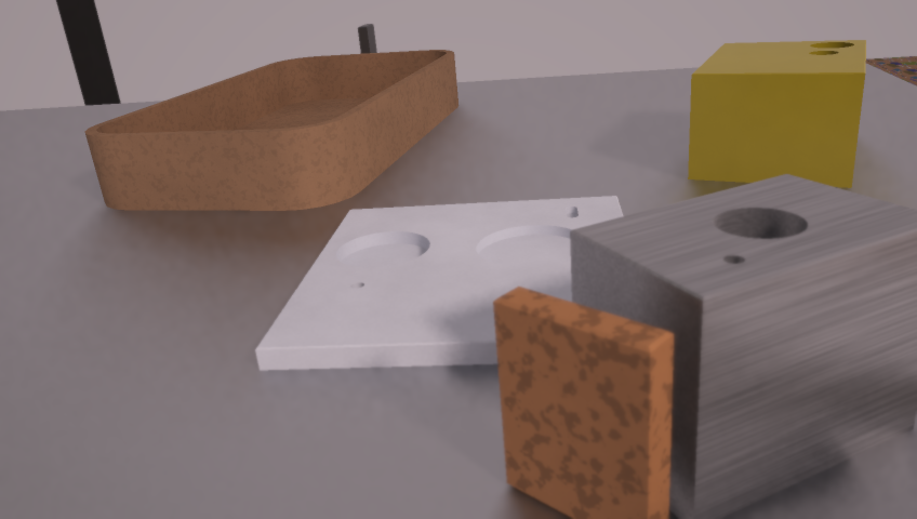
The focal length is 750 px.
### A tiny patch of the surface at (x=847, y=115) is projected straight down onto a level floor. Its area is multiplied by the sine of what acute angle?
around 0°

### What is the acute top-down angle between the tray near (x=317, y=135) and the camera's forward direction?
around 16°

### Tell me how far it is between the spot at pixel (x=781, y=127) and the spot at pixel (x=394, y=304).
around 8.5 inches

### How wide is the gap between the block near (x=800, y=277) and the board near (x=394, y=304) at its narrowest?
around 0.6 inches

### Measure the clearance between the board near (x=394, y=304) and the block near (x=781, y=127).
around 2.3 inches

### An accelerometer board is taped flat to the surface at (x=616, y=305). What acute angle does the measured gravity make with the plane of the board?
around 0°

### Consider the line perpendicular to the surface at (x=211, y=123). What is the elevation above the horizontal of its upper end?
around 0°

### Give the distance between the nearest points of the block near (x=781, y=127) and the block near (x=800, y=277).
around 6.5 inches

